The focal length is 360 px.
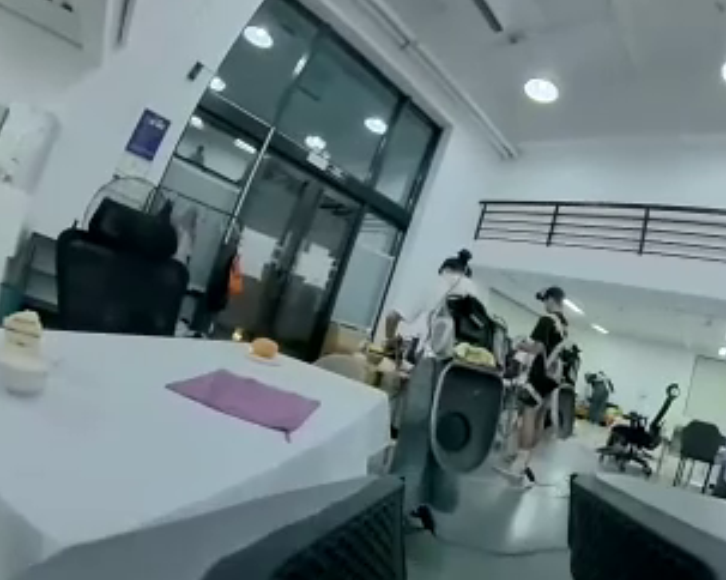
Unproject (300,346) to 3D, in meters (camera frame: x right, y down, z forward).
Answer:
(-0.877, 0.773, 5.197)

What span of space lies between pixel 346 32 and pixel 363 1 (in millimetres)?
505

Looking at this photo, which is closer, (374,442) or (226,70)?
(374,442)

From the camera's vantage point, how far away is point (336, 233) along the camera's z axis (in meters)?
5.365

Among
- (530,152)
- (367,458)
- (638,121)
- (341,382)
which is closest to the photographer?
(367,458)

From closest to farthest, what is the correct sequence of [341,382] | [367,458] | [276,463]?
[276,463] < [367,458] < [341,382]

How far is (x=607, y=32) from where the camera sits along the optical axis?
357.9 centimetres

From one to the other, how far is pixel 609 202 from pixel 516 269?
1.854m

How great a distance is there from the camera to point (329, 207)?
205.41 inches

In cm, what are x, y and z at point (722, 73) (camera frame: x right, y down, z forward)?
(458.4, -314.8, 285.9)

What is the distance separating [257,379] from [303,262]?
13.573 feet

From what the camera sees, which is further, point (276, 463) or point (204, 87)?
point (204, 87)

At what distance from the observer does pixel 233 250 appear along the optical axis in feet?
14.365

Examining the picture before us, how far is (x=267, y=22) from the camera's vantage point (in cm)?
418.1

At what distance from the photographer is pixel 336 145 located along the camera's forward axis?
5.144 m

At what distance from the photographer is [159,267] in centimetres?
147.0

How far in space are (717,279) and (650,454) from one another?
8.377ft

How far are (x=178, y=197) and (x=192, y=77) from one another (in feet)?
4.148

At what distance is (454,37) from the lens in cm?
488.3

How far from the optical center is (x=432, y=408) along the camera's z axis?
142.3 centimetres

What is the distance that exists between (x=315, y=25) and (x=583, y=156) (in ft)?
15.483

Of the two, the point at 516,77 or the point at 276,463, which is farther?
the point at 516,77

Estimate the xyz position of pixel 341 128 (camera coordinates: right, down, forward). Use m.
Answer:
(-0.392, -2.309, 5.129)
